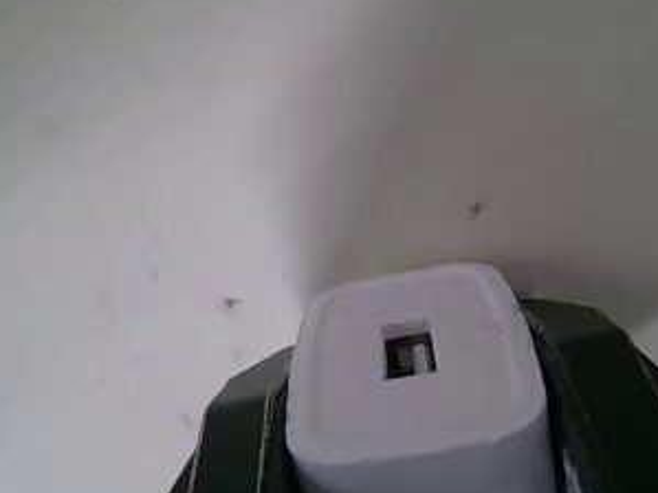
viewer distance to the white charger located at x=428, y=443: 2.8 in
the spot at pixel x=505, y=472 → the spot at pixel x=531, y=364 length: 0.4 in
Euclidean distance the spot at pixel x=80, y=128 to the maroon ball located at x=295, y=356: Not in frame
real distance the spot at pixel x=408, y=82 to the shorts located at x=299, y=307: Not in this picture
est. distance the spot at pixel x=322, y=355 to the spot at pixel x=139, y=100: 1.3 in
